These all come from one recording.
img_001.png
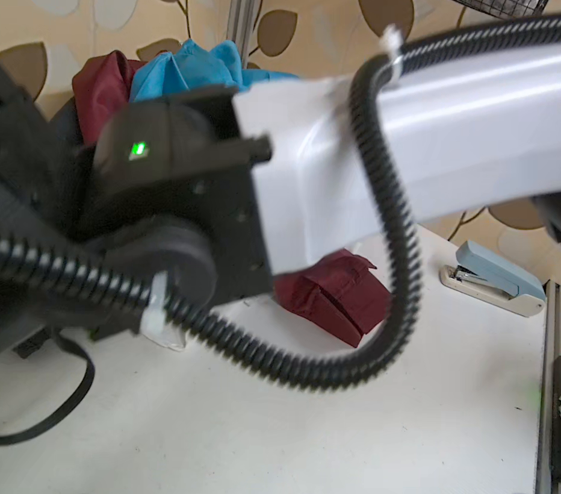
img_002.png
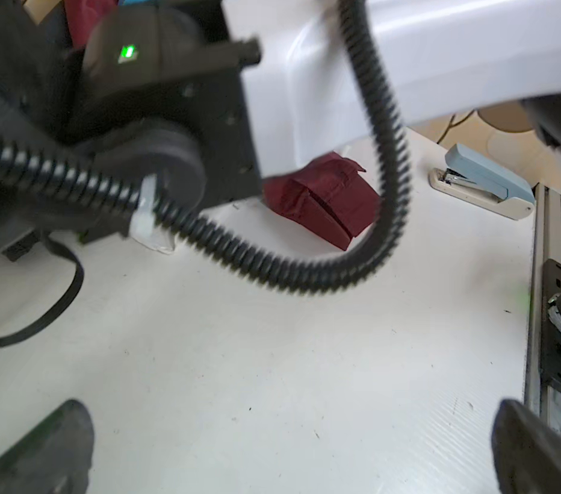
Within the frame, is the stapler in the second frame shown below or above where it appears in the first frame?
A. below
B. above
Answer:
B
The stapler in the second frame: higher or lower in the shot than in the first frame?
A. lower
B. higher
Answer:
B
